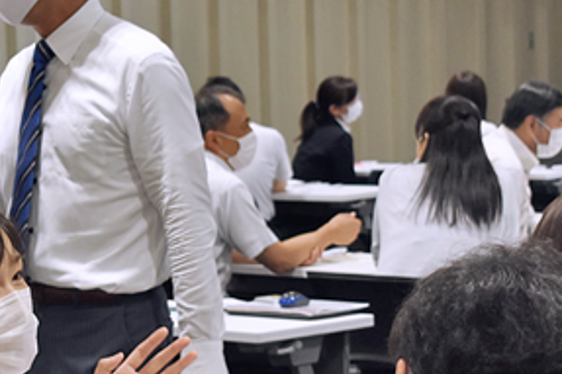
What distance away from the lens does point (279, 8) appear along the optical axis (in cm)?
1103

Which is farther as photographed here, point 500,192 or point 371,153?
point 371,153

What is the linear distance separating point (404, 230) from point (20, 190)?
2.65 meters

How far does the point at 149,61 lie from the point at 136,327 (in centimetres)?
50

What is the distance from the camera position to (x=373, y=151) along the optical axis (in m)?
11.7

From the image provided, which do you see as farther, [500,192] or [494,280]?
[500,192]

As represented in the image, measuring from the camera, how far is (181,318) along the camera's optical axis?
2.62m

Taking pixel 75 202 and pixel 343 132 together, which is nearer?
pixel 75 202

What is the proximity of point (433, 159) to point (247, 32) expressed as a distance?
5960 millimetres

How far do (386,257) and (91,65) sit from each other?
2.68 m

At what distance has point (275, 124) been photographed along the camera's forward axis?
35.8ft

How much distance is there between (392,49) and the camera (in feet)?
39.0

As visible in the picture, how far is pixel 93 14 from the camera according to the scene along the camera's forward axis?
2695mm

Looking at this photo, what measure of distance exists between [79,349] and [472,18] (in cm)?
1019

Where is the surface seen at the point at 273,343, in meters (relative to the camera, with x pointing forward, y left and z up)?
(4.21, 0.02, -0.46)

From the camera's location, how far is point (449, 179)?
4990mm

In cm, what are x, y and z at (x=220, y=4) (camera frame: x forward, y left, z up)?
(1060, 45, 135)

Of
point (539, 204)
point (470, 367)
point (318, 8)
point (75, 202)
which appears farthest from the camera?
point (318, 8)

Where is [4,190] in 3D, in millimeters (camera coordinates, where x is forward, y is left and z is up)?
(2711, 532, -7)

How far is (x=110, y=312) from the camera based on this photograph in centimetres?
261

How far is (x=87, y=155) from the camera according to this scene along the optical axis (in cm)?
264

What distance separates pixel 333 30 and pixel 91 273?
898cm

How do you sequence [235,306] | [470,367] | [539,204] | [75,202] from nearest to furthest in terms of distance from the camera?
1. [470,367]
2. [75,202]
3. [235,306]
4. [539,204]
